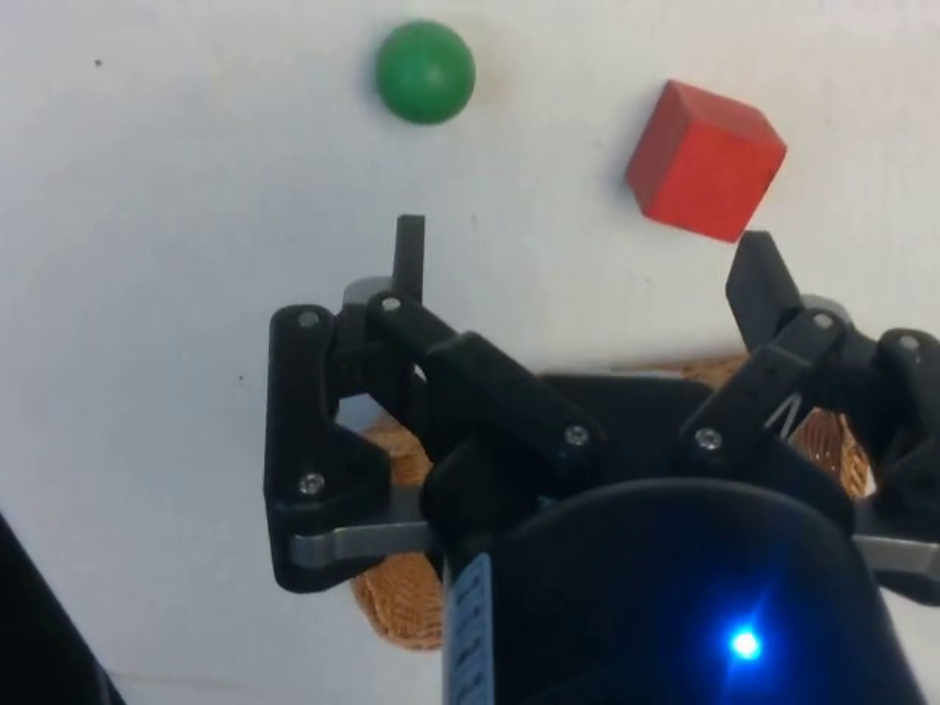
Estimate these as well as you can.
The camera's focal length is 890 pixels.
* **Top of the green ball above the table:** 4.1 centimetres.
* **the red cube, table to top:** 5.1 centimetres.
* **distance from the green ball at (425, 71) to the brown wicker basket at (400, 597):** 34.0 centimetres.
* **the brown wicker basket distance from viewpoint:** 57.8 centimetres.
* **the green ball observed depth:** 37.8 centimetres.
